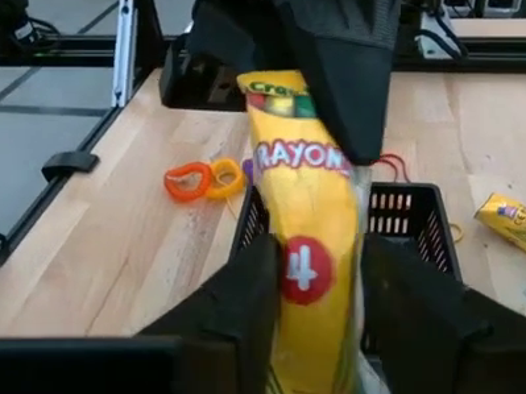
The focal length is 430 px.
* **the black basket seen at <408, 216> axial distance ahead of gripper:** 23 cm
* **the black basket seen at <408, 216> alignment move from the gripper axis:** 10 cm right and 10 cm down
